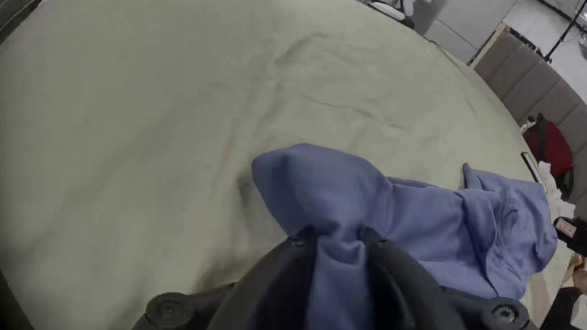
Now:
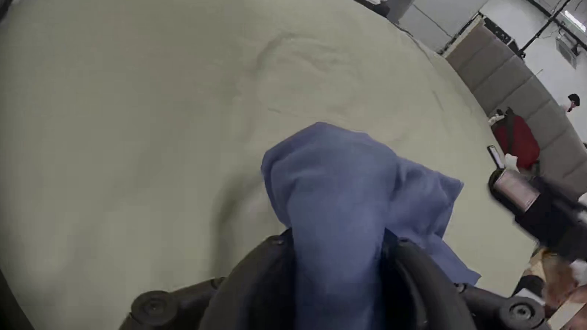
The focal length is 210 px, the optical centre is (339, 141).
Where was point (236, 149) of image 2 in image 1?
[255, 119]
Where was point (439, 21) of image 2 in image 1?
[464, 34]
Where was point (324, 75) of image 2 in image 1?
[349, 68]
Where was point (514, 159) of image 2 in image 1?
[548, 165]
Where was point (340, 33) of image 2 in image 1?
[364, 36]
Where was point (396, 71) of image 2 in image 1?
[423, 73]
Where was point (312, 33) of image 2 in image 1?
[337, 34]
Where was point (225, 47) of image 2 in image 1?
[252, 39]
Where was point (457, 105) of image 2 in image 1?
[486, 110]
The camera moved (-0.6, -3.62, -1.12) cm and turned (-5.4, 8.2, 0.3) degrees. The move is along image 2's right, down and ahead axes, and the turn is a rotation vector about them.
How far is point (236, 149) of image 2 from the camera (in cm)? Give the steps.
Match in image 1: (255, 119)
Lens distortion: too large to triangulate
Estimated depth ≈ 15.1 cm
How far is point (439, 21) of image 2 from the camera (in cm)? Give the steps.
Match in image 1: (464, 34)
Lens distortion: too large to triangulate
Estimated depth ≈ 263.9 cm
